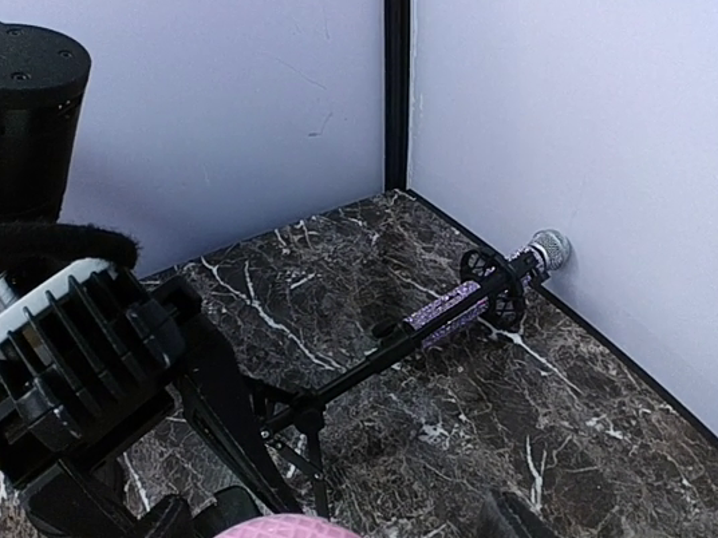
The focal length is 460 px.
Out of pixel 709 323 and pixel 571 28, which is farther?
pixel 571 28

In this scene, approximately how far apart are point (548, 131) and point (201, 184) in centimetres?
47.7

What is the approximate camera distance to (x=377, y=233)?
0.671m

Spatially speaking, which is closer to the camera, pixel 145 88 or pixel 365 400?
pixel 365 400

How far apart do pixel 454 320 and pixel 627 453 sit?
0.749 ft

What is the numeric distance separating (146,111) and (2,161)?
1.574 ft

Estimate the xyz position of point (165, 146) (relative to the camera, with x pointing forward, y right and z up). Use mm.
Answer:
(575, -262, 170)

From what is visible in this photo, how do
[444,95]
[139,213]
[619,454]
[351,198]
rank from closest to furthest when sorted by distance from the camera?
1. [619,454]
2. [139,213]
3. [444,95]
4. [351,198]

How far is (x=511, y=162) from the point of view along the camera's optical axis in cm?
57.9

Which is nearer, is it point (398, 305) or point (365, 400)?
point (365, 400)

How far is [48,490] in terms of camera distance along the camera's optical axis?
0.354 ft

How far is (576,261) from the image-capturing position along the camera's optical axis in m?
0.533

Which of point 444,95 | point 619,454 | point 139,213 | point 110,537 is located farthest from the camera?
point 444,95

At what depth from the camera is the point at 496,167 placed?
60.5cm

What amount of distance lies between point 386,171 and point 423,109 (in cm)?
15.2

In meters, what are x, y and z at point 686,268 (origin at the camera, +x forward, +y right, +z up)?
(0.397, 0.342, 0.004)

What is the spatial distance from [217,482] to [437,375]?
0.805ft

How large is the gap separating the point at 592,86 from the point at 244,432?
47.9 cm

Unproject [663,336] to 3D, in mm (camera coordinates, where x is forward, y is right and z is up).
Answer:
(443, 349, -73)

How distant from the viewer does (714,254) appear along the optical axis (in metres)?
0.363

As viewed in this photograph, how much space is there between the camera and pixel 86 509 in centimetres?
11.3

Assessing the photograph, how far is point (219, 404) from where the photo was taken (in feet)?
0.485

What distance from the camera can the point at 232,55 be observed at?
21.97 inches
